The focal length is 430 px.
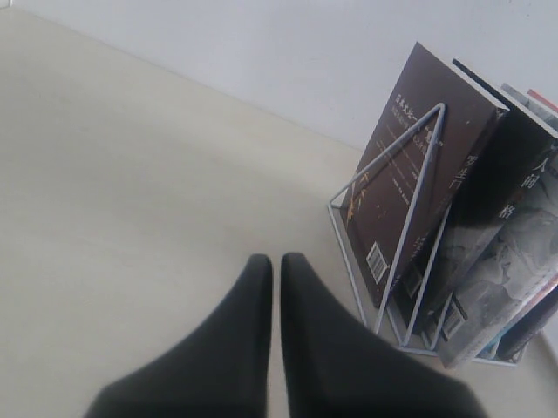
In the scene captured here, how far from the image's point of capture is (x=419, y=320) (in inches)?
15.45

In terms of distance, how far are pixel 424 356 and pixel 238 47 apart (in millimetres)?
486

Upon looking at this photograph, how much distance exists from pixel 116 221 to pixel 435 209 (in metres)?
0.27

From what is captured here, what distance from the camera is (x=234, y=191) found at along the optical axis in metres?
0.48

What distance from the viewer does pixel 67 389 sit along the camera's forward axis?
259mm

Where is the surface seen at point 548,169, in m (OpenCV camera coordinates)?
(0.191, -0.014, 0.305)

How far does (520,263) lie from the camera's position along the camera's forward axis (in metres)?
0.32

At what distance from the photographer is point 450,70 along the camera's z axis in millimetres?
361

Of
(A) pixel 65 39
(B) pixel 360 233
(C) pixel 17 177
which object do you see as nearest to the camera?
(C) pixel 17 177

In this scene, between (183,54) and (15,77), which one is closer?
(15,77)

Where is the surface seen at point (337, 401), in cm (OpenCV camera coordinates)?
(0.7, 2.6, 5.2)

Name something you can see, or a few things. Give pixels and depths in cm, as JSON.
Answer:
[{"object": "rack", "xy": [413, 206], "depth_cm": 37.0}, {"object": "dark brown book", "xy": [418, 166], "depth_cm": 37.7}]

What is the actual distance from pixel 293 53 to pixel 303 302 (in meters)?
0.60

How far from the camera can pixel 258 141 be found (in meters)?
0.60

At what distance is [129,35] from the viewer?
2.190ft

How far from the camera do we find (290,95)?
26.64 inches

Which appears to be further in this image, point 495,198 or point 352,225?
point 352,225

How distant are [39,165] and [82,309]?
173 millimetres
